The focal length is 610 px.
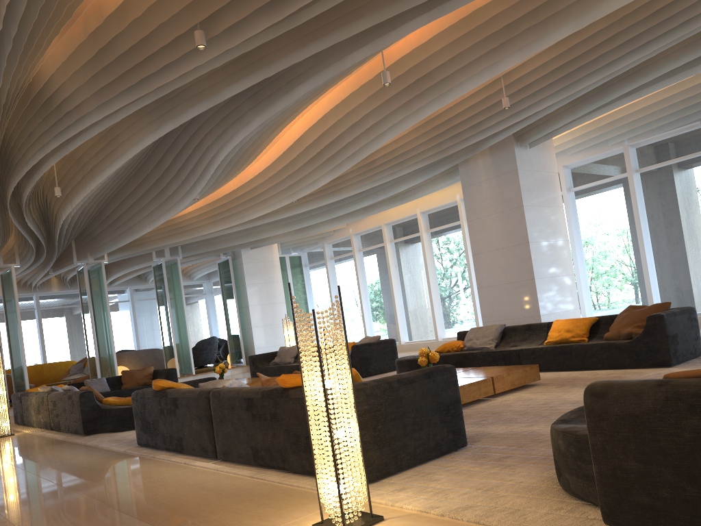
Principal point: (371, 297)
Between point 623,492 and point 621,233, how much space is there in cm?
1044

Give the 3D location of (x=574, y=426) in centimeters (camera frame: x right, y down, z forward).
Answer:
(96, 61, 288)

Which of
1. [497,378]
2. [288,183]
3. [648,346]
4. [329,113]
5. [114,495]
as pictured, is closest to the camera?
[114,495]

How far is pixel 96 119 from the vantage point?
257 inches

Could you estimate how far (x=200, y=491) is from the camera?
4.03 meters

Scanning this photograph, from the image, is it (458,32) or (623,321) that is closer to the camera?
(458,32)

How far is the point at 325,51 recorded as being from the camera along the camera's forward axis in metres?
6.16

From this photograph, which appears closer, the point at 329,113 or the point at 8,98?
the point at 8,98

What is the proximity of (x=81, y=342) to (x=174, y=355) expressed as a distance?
7388mm

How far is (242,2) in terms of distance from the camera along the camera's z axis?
197 inches

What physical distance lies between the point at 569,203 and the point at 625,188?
3.63 ft

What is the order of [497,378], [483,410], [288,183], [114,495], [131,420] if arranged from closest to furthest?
[114,495], [483,410], [497,378], [131,420], [288,183]

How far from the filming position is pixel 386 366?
10.5 metres

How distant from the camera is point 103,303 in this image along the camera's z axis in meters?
15.4

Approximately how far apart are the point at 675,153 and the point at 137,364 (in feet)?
49.6

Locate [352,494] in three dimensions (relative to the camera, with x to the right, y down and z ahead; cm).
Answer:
(-9, 92, 285)

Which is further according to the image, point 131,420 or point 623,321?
point 131,420

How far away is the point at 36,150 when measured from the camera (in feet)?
24.2

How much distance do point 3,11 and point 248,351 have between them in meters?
13.9

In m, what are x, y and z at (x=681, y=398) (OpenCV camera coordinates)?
(1.06, 0.34, 2.09)

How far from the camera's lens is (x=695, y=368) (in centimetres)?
608

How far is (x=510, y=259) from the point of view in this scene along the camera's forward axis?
10536mm

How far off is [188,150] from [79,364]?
454 inches
